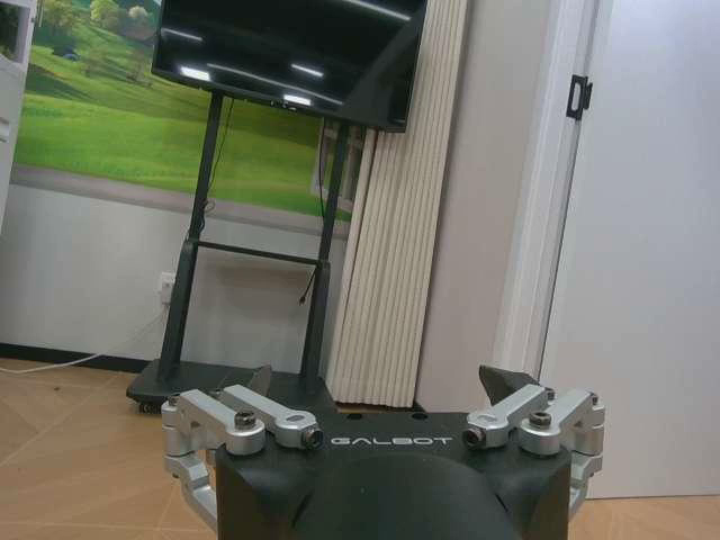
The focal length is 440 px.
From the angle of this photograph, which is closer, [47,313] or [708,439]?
[708,439]

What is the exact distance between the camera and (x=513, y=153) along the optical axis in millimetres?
1424

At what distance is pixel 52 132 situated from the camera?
5.686 ft

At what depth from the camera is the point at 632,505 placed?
137.1cm

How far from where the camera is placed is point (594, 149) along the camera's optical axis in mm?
1299

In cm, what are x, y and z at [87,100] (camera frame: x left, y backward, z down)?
(106.9, -175.1, -69.1)

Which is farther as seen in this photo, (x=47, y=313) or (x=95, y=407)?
(x=47, y=313)

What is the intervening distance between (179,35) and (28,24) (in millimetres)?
672

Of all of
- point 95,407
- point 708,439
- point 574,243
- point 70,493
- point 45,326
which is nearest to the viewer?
point 70,493

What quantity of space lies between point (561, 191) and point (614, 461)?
34.34 inches

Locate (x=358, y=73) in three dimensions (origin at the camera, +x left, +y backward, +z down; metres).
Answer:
(-0.018, -1.705, -0.774)

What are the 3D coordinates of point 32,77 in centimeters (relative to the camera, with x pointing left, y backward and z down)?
(125.8, -171.0, -76.6)

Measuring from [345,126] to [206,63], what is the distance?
1.888 feet

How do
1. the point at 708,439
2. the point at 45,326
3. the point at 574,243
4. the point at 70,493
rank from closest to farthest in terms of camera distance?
the point at 70,493, the point at 574,243, the point at 708,439, the point at 45,326

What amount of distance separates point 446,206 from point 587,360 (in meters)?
0.845

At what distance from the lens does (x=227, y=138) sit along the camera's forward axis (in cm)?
185.2

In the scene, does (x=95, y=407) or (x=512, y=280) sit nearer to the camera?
(x=512, y=280)

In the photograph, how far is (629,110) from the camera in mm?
1332

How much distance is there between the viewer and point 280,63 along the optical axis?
163.8 centimetres

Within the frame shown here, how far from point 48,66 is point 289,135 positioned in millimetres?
967

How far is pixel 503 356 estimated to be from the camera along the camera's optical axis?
49.64 inches

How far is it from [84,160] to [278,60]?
0.879 metres

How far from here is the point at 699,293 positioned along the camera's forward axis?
1467 mm
